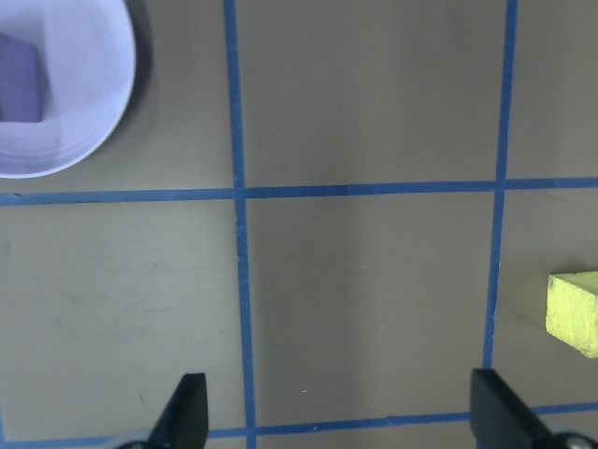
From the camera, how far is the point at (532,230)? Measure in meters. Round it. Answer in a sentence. The depth of the point at (532,230) is 0.41m.
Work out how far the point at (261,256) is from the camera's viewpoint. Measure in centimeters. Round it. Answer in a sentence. The camera sees the point at (261,256) at a depth of 40cm.
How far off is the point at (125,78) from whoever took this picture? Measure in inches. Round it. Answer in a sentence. The range from the camera to the point at (125,78) is 13in.
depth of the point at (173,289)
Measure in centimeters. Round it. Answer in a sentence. Relative to the camera, the point at (173,289) sits at a depth of 40cm.
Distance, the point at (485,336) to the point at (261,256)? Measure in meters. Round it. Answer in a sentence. The direct distance between the point at (485,336) and the point at (261,256) works out to 0.24m.
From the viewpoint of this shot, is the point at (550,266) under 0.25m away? No.
